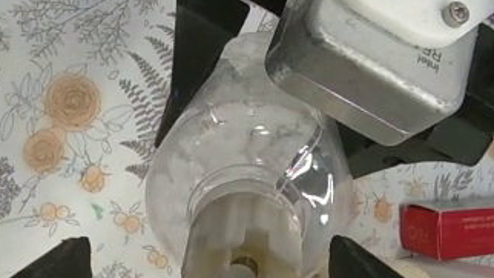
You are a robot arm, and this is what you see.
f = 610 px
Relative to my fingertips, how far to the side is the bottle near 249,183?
right by 1.1 cm
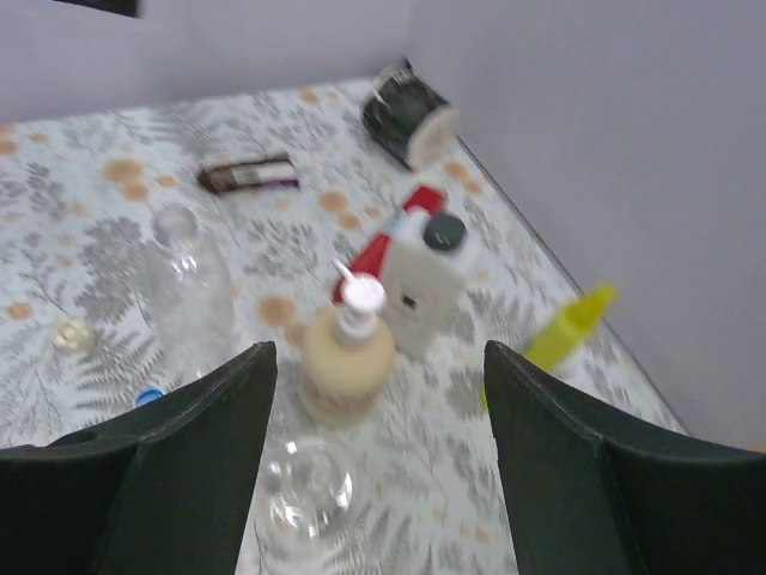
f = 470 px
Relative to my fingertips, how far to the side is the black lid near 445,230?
right by 5.1 cm
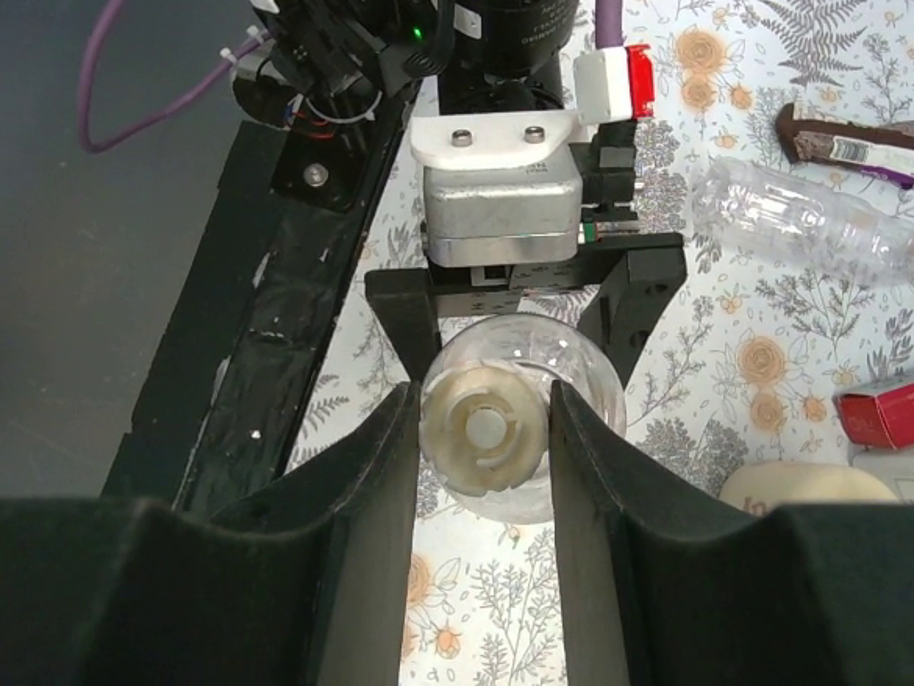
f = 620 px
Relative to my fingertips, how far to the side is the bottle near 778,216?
right by 22.3 cm
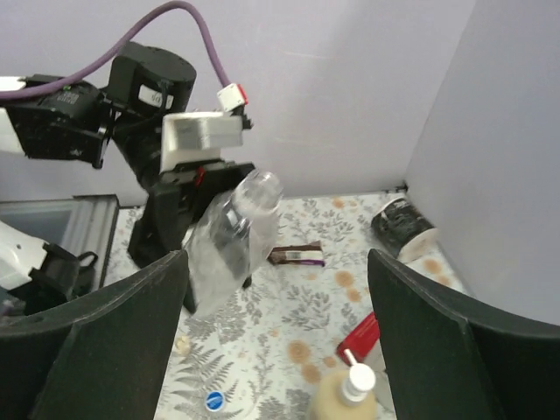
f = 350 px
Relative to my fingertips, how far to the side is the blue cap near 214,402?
left by 9.5 cm
